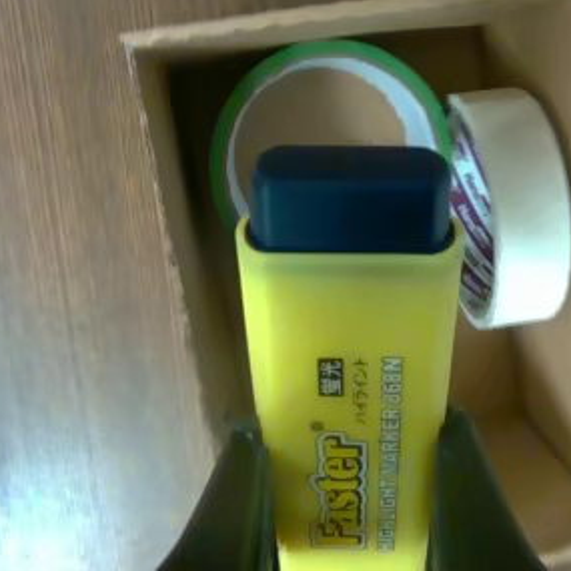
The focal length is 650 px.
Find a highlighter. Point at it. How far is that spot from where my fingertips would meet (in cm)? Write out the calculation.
Where the fingertips would meet: pixel (355, 446), depth: about 9.5 cm
Highlighter: pixel (351, 237), depth: about 7.4 cm
Forward = object depth - fingertip depth = 7.4 - 9.5 = -2.1 cm
Right of the fingertips: about 0.0 cm
Down from the fingertips: about -3.2 cm
Total distance = sqrt(forward^2 + right^2 + down^2) = sqrt((-2.1)^2 + 0.0^2 + (-3.2)^2) = 3.8 cm
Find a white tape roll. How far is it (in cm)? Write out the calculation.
Location: (511, 197)
Edge pixels: (501, 89), (523, 322)
Span in pixels = sqrt((523 - 501)^2 + (322 - 89)^2) = 234 px
True span: about 8.4 cm
Depth = focal length * true span / span in pixels = 650 * 8.4 / 234 = 23.3 cm
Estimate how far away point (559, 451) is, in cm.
26.6
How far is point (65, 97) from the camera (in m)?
0.27
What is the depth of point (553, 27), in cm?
21.5
